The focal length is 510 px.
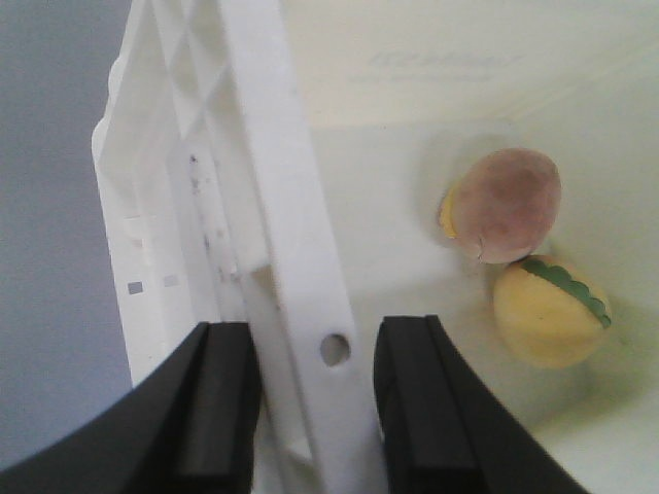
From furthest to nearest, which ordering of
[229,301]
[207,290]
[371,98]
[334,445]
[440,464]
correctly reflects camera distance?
[371,98]
[207,290]
[229,301]
[334,445]
[440,464]

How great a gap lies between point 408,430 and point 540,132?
0.421m

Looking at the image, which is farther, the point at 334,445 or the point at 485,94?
the point at 485,94

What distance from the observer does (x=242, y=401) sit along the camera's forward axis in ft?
0.287

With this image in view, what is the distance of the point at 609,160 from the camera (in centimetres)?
38.2

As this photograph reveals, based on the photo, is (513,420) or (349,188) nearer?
(513,420)

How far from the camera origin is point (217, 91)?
4.50 inches

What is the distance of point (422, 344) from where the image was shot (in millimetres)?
95

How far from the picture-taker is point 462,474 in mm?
66

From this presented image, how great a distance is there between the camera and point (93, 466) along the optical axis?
64 millimetres

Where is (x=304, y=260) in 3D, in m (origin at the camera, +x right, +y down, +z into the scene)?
(-0.002, 0.007, 0.096)

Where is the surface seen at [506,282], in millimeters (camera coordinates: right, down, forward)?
(140, 44, 378)

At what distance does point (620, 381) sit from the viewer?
1.277 feet

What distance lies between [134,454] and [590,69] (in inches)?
16.46

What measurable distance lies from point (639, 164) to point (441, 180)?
0.444 ft

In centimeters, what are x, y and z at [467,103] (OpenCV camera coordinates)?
(12.0, -9.6, 40.5)

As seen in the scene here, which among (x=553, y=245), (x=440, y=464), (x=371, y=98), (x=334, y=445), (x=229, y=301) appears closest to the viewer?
(x=440, y=464)

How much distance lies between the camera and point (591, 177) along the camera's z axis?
0.398 metres

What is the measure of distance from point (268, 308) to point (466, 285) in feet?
1.012

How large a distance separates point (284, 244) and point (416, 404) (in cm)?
3.7

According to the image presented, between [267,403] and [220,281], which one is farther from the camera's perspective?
[220,281]

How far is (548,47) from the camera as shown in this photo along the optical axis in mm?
353

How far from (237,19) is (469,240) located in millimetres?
289
